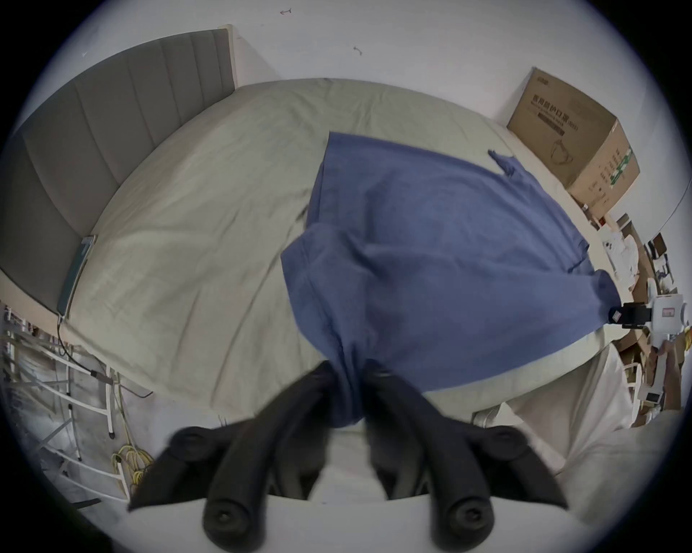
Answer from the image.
Is point column 520, row 234 or point column 287, row 281 the nearer one?
=> Point column 287, row 281 is the nearer one.
ok so point column 324, row 125 and point column 424, row 405, which one is further away from the camera in this shot
=> Point column 324, row 125.
camera to point column 373, row 317 distance pls
Report lengths in cm.
=> Its depth is about 16.0 cm.
what depth is point column 454, row 115 at
Report lengths in cm.
=> Depth: 53.5 cm.
Depth of point column 467, row 188 from the viewer, in cm?
=> 26.2 cm, roughly.
How far is point column 520, row 234 located from point column 324, row 125, in cm?
=> Best guess: 39.8 cm.
Work out how far point column 424, row 405 is from point column 287, row 281. Report lengths in cm.
=> 14.1 cm
